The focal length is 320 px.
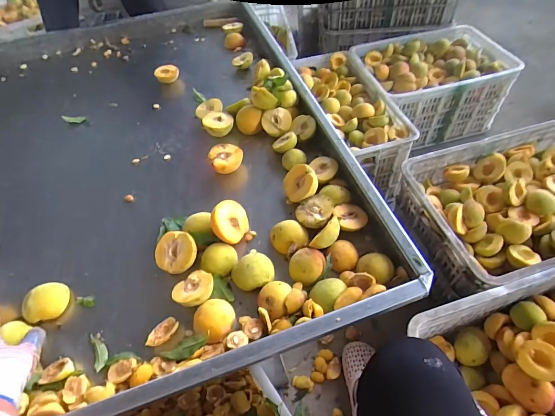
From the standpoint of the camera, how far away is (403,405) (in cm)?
35.6

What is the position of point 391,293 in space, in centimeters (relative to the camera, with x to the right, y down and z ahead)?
(15.2, 11.4, 42.0)

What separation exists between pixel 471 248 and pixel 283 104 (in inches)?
21.11

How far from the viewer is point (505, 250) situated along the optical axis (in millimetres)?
687

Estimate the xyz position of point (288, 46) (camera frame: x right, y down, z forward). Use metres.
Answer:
(0.047, -0.621, 1.236)

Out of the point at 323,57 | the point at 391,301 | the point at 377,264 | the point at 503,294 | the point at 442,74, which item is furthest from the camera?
the point at 323,57

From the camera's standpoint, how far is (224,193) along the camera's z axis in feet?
2.058

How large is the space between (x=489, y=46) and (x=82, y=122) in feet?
4.235

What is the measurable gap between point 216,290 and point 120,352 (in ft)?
0.495

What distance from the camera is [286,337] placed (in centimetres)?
40.4

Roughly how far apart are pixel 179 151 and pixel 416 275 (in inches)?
21.33

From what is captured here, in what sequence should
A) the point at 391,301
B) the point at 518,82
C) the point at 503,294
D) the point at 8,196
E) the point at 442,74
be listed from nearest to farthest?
1. the point at 391,301
2. the point at 503,294
3. the point at 8,196
4. the point at 442,74
5. the point at 518,82

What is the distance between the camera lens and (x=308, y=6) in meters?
1.472

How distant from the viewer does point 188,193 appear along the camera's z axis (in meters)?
0.639

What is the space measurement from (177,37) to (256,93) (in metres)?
0.541

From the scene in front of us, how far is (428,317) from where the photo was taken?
0.576 meters

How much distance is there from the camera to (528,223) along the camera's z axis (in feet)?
2.279

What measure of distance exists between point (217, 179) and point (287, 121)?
19.5 cm

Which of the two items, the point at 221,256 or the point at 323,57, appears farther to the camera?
the point at 323,57

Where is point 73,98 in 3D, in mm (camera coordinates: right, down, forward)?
(-535, -287, 879)

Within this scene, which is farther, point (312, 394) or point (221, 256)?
point (312, 394)

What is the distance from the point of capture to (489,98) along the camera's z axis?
1049 millimetres

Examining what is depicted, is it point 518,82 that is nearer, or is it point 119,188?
point 119,188
